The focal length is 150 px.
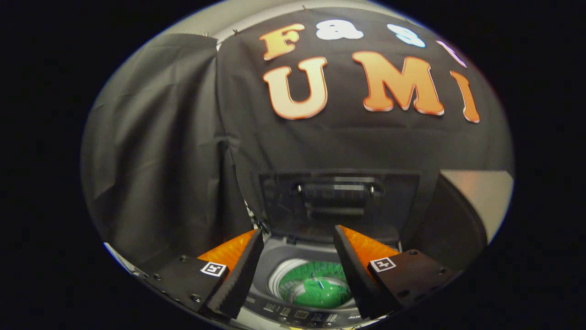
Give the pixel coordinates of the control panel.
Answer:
(300, 315)

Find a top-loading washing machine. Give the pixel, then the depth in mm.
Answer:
(274, 256), 354 mm

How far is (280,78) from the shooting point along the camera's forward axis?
59.1cm

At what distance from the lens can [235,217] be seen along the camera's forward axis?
0.822 metres

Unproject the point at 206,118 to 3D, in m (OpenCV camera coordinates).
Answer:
(-0.477, -0.318, 0.635)

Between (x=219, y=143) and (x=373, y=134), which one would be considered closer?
(x=373, y=134)

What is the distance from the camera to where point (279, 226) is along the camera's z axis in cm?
39.5

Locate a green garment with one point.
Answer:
(318, 286)

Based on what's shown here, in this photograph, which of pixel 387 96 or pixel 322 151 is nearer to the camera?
pixel 387 96

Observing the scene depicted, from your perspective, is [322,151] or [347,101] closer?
[347,101]

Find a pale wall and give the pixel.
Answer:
(480, 188)

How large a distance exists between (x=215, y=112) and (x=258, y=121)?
0.833 ft

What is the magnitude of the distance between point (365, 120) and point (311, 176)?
1.330 feet

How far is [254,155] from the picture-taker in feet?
2.608

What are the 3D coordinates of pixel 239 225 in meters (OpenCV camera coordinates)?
(-0.368, 0.392, 0.843)

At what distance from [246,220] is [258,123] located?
668 millimetres

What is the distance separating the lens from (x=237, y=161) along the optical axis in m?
0.778

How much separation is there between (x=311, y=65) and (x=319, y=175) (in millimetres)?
590

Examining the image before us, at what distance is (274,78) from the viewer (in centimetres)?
60.1

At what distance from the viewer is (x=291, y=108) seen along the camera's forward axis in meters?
0.631

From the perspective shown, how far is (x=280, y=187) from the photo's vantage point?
1.146ft
